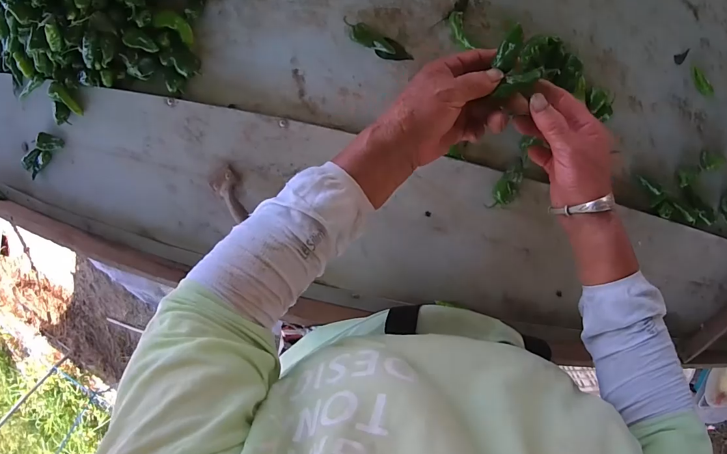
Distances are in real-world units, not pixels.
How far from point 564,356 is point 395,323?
11.37 inches

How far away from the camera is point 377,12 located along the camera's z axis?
1.273 feet

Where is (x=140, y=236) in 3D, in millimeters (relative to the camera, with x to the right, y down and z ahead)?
(-312, 16, 495)

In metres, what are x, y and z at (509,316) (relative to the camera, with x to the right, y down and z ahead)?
(0.191, 0.121, 0.496)

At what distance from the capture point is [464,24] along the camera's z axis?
38.5cm

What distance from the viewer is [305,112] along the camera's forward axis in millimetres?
433

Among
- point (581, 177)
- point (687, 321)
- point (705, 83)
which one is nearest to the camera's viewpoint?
point (581, 177)

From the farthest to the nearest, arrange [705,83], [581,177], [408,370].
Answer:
[705,83] > [581,177] > [408,370]

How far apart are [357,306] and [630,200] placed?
38.5 cm

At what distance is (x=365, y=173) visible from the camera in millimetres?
309

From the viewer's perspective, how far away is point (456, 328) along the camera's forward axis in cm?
36.7

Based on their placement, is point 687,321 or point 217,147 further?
point 687,321

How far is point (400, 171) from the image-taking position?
32.0 centimetres

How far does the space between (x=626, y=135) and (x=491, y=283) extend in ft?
0.85

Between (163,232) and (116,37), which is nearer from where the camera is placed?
(116,37)

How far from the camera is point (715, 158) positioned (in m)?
0.40

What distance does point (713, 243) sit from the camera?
0.45 meters

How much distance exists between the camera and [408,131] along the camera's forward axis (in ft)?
0.98

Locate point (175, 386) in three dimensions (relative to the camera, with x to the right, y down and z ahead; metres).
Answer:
(-0.114, 0.097, 0.209)

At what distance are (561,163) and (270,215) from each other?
0.775 ft

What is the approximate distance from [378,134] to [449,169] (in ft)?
0.47

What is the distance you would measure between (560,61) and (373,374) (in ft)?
1.23

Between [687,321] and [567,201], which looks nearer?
[567,201]
